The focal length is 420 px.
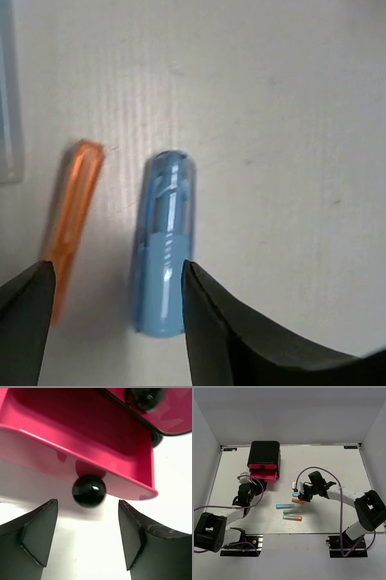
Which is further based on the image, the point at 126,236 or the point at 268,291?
the point at 268,291

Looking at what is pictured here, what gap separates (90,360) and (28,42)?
148 millimetres

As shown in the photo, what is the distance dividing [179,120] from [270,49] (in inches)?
2.30

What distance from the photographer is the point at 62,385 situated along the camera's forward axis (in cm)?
18.4

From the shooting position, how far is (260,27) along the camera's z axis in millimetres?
216

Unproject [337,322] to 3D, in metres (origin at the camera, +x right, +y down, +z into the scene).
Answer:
(0.076, 0.069, 0.230)

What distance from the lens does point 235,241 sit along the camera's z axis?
8.34 inches

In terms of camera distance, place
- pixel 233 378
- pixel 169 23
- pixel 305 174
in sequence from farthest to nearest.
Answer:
1. pixel 305 174
2. pixel 169 23
3. pixel 233 378

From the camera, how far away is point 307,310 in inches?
8.85

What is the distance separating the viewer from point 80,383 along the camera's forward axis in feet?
0.614

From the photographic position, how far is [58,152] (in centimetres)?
18.5

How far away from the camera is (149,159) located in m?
0.198

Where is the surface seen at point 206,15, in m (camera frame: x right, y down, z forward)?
(0.006, -0.084, 0.207)

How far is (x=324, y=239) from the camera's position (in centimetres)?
22.7

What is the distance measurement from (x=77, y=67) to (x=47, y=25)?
0.88 inches

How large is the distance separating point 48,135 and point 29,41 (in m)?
0.042

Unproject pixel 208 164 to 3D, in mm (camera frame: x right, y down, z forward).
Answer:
(7, -13, 207)

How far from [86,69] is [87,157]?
0.048 m

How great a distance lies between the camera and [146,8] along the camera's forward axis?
0.198 meters

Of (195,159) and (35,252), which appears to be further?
(195,159)

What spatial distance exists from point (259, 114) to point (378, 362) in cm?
18.5

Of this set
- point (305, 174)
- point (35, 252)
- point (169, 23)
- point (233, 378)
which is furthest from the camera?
point (305, 174)

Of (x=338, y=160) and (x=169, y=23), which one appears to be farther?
(x=338, y=160)
